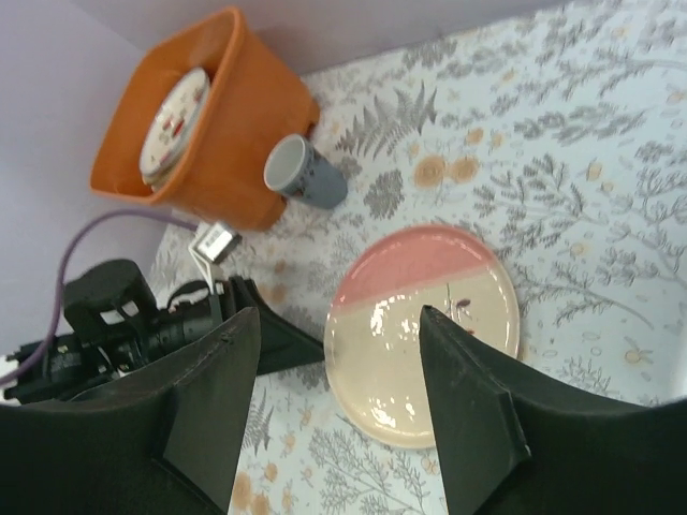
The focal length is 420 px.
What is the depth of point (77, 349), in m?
0.395
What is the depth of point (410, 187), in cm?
46.7
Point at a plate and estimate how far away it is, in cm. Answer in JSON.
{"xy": [435, 265], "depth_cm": 40.8}
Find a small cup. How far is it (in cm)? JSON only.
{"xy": [298, 174], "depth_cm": 46.3}
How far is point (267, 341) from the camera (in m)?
0.416
